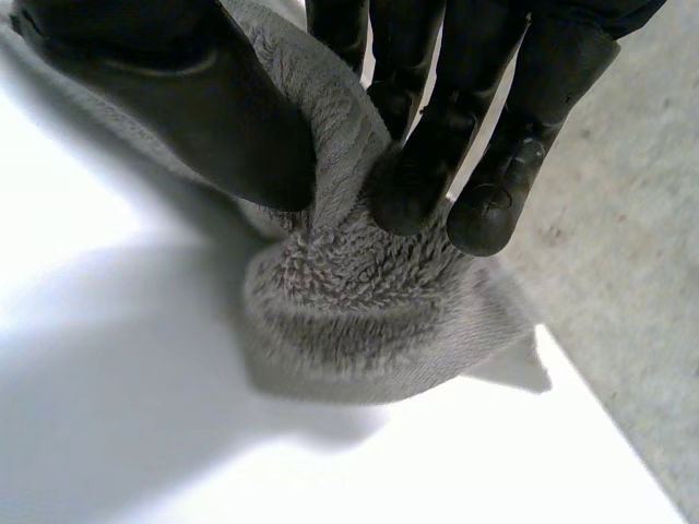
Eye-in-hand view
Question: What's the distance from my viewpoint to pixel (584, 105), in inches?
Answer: Close to 19 inches.

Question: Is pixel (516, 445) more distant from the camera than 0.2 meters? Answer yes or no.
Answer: yes

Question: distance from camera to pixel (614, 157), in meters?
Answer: Looks like 0.48 meters.

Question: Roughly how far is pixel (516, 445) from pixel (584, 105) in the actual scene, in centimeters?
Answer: Around 39 centimeters, point to point.

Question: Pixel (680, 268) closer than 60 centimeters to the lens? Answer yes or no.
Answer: yes

